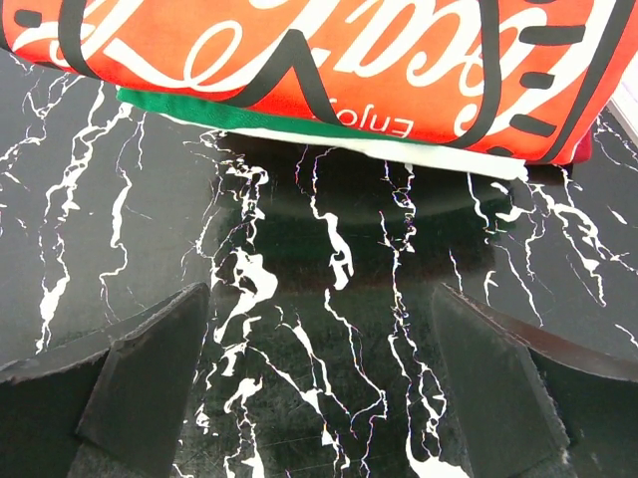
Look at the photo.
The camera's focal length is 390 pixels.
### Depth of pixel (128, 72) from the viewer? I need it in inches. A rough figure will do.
Roughly 6 inches from the viewpoint.

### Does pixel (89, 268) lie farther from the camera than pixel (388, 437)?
Yes.

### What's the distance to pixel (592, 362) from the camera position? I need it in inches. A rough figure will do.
Maybe 3 inches.

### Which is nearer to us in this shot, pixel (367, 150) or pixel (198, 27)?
Pixel (198, 27) is closest.

